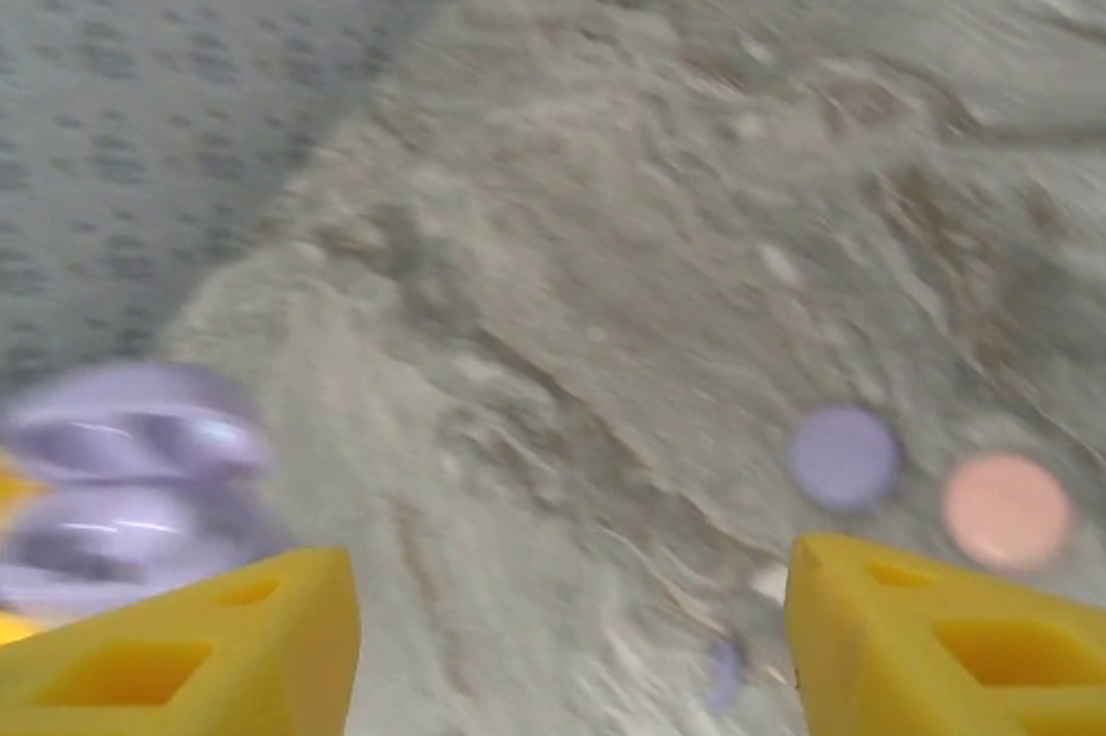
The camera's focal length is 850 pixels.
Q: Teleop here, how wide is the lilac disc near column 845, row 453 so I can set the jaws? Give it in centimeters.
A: Just about 4.8 cm.
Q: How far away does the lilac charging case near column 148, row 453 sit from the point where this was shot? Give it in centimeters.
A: Approximately 14.4 cm.
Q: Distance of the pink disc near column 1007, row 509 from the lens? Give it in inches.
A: Estimated at 13.7 in.
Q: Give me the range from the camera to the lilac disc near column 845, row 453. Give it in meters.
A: 0.390 m, roughly.
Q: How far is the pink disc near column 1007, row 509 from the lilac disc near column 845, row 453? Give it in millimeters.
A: About 70 mm apart.
